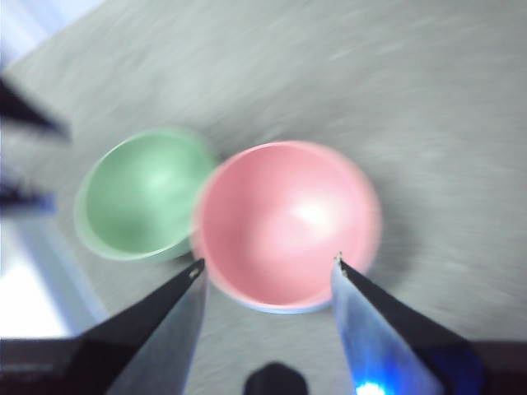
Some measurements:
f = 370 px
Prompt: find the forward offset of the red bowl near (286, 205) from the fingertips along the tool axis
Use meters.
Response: Around 0.253 meters forward.

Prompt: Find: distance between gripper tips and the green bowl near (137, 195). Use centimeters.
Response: Approximately 34.8 centimeters.

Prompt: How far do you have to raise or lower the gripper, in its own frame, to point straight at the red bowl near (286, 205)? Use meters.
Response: The gripper should go 0.081 meters down.

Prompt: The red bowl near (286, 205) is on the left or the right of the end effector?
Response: Hmm, right.

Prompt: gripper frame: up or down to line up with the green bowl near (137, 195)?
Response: Go down.

